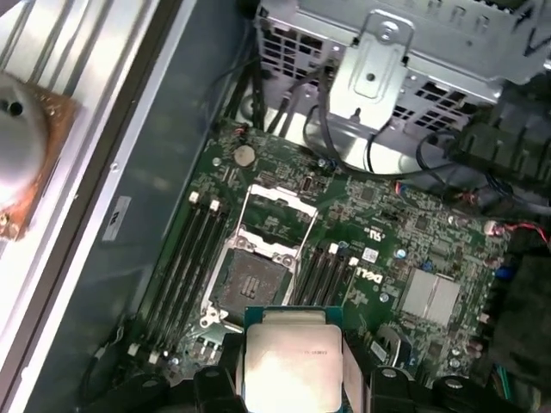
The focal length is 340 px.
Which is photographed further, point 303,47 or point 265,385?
point 303,47

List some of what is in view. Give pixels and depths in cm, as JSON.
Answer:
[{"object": "cpu cover", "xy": [277, 194], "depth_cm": 28.3}, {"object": "motherboard", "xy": [413, 224], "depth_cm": 32.5}]

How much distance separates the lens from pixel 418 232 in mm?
324

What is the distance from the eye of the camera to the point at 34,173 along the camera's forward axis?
336 millimetres

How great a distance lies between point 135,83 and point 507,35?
0.26 m

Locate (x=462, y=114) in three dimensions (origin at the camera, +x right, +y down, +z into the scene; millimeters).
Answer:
(159, -81, 286)

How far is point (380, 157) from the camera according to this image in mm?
344

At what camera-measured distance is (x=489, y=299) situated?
31.6 centimetres

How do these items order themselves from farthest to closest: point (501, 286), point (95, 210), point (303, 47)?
point (501, 286), point (303, 47), point (95, 210)

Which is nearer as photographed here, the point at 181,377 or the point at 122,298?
the point at 122,298

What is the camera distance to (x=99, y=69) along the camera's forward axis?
1.167 ft

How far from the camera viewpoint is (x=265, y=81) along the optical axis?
0.35 m

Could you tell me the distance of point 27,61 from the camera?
354mm

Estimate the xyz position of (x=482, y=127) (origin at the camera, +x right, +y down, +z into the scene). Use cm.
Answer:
(15.7, -6.2, 25.4)

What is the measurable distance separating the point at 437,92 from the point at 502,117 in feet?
0.16

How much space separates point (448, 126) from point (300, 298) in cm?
21.1

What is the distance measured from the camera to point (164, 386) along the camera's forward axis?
0.10 meters

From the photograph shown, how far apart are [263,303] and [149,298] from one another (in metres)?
0.11
